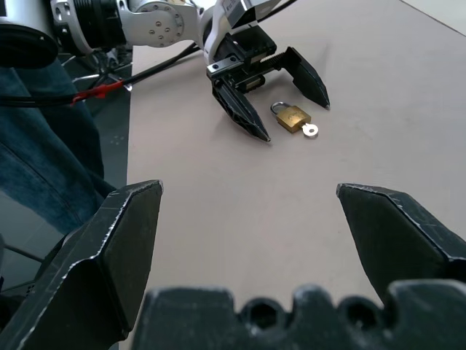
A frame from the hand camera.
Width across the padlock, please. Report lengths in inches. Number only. 1.0
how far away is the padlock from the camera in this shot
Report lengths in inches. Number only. 10.7
